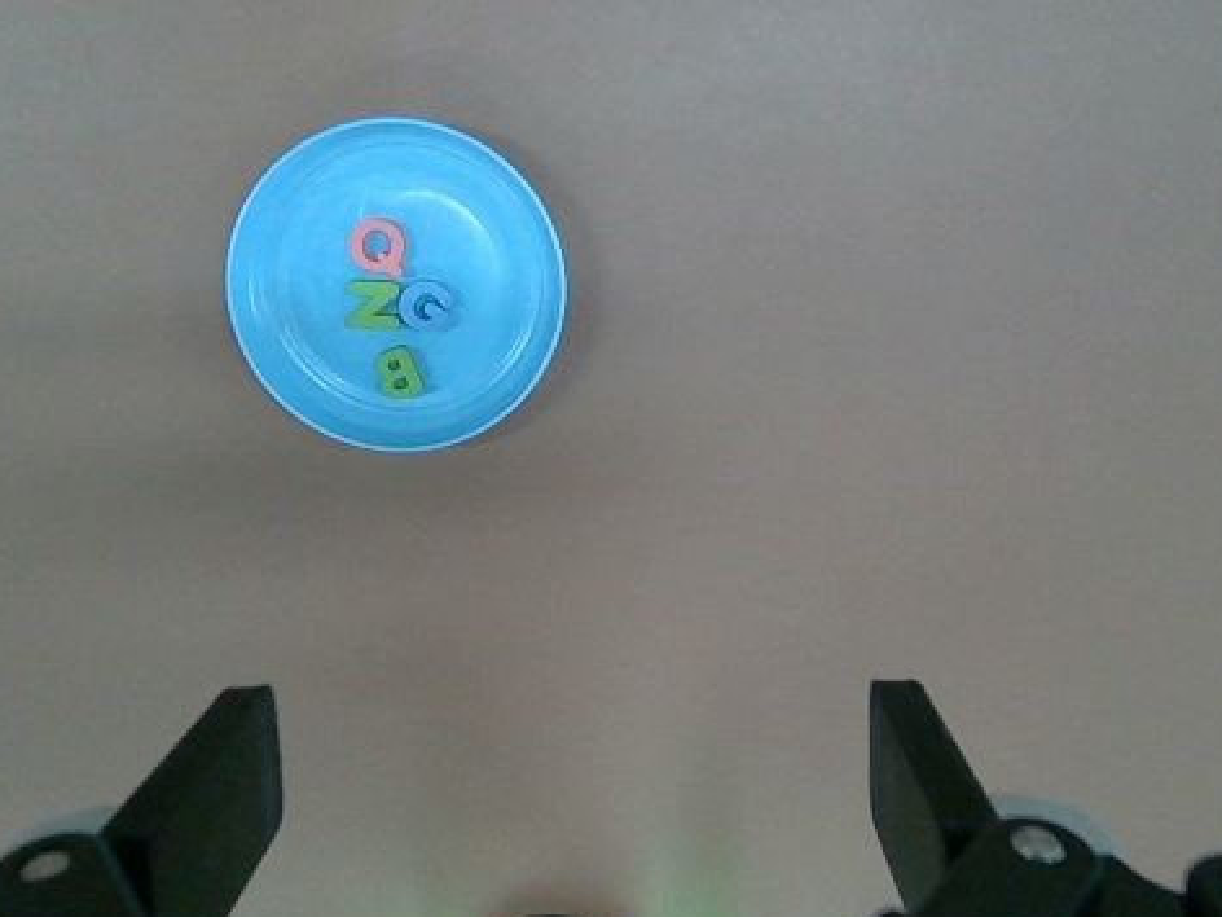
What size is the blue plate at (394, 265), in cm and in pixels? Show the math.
Physical span: about 19.7 cm
Opposite edges: (229, 286), (565, 286)
Apparent span = 565 - 229 = 336 px
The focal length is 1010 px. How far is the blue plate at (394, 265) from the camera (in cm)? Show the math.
Distance from the camera = focal length * physical span / apparent span = 1010 * 19.7 / 336 = 59.2 cm
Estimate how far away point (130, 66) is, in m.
0.583
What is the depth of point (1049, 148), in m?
0.606
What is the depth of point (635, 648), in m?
0.657
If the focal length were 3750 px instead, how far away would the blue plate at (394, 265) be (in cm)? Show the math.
Distance from the camera = focal length * physical span / apparent span = 3750 * 19.7 / 336 = 219.9 cm
